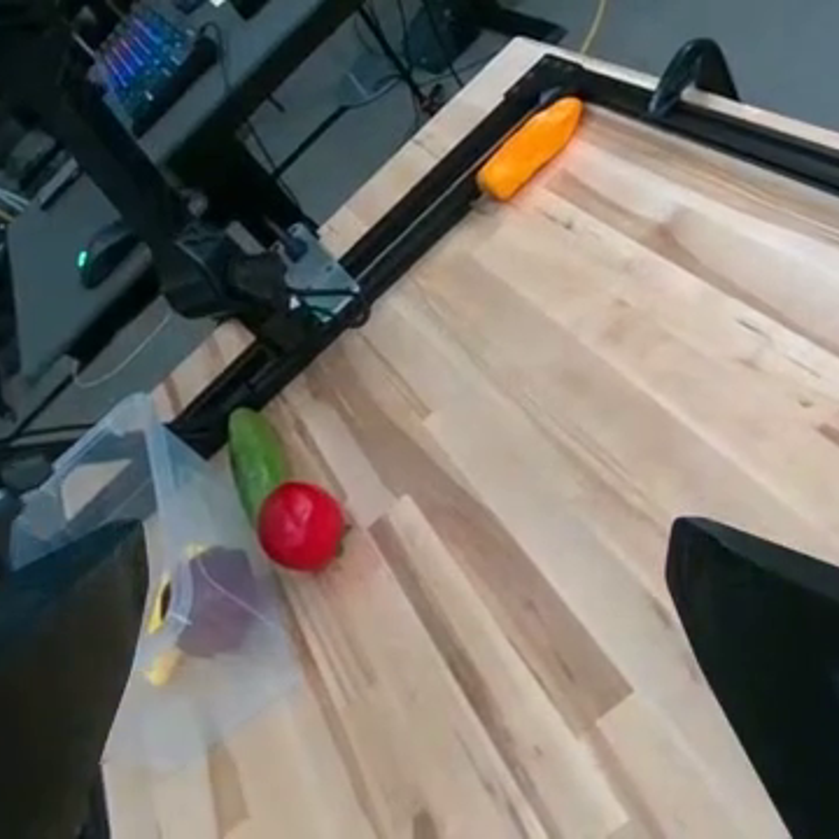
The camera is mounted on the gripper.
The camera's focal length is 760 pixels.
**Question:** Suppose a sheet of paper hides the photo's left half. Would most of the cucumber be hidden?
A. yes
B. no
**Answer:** A. yes

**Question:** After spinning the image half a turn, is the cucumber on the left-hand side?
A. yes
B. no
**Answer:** B. no

